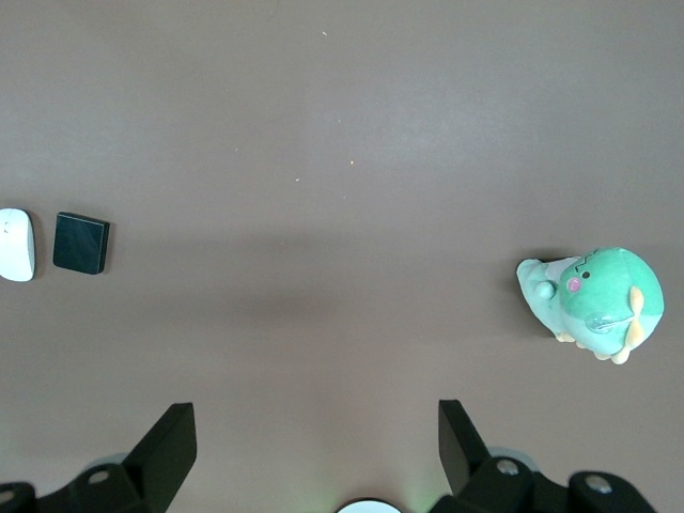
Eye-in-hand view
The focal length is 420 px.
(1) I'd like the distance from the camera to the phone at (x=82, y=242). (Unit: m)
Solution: approximately 0.619 meters
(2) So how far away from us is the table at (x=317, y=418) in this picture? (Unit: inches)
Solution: approximately 26.8 inches
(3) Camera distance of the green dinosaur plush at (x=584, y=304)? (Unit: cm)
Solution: approximately 46.0 centimeters
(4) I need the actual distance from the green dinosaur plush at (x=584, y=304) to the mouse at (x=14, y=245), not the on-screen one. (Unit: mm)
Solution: approximately 790 millimeters
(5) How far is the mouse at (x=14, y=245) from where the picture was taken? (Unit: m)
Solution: approximately 0.622 meters
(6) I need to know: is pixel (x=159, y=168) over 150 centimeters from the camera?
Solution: no
